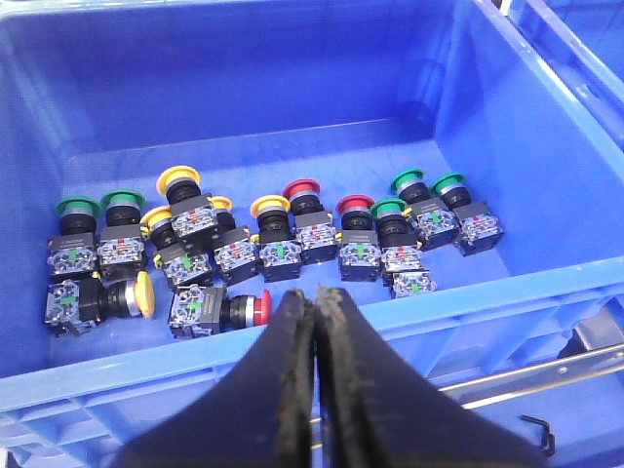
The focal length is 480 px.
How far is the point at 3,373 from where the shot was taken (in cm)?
30.0

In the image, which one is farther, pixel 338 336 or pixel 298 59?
pixel 298 59

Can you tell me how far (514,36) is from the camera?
0.400 metres

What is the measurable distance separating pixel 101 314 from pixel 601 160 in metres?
0.381

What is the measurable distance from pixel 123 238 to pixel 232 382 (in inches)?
14.37

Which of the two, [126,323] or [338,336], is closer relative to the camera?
[338,336]

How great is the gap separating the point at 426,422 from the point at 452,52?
0.477m

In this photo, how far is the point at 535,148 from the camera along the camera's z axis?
0.385 metres

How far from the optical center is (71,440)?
266 mm

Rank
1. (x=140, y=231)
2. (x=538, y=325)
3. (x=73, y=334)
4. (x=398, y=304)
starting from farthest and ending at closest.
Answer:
(x=140, y=231) > (x=73, y=334) > (x=538, y=325) > (x=398, y=304)

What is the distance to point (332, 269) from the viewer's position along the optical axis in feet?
1.453

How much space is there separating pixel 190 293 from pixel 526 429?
28.2cm

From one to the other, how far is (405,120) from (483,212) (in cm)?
16.8

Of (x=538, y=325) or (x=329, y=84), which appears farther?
(x=329, y=84)

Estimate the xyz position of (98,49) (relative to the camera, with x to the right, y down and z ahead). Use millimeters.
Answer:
(-185, -141, 418)

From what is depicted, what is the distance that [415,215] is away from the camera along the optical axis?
1.469ft

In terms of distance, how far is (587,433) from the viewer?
0.369 m

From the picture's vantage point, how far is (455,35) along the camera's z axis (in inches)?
18.59

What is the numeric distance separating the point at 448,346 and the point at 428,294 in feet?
0.201

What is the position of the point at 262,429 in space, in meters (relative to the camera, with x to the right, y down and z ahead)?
(-0.006, 0.028, 0.062)

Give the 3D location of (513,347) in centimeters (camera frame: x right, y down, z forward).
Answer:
(13.8, 9.3, 33.0)

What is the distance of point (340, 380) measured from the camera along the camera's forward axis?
0.279 ft

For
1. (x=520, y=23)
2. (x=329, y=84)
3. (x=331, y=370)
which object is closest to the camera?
(x=331, y=370)
